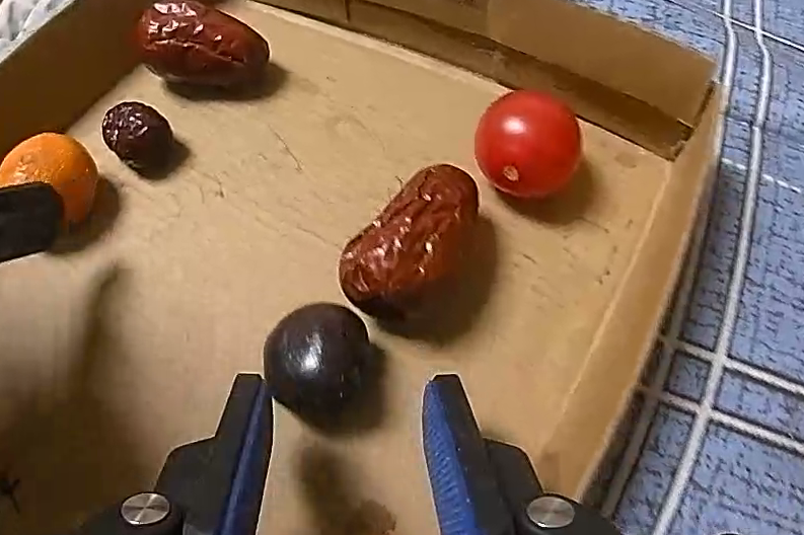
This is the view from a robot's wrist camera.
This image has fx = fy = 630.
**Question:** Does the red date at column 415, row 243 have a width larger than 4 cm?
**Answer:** No

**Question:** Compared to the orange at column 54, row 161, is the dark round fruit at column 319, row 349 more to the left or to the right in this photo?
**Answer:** Right

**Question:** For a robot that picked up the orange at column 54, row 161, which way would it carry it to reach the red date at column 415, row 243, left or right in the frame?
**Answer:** Right

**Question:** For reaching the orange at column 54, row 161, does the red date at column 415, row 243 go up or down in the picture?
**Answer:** Up

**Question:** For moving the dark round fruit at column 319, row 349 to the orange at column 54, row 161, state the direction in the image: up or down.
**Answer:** Up

